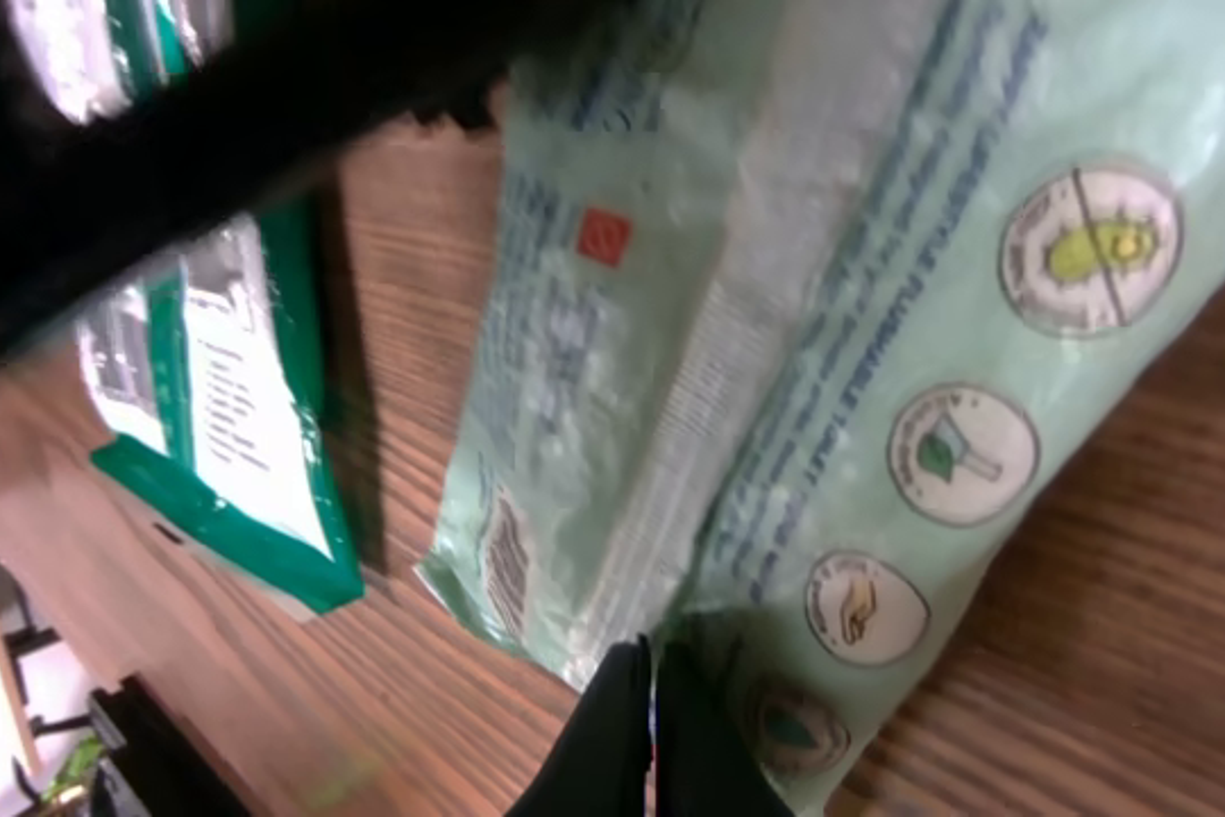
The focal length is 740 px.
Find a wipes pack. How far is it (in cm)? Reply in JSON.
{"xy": [879, 216], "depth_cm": 6.4}
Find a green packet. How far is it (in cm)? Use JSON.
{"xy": [198, 339], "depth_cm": 19.0}
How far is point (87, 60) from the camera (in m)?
0.188
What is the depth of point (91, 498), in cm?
34.7
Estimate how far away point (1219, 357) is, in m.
0.070
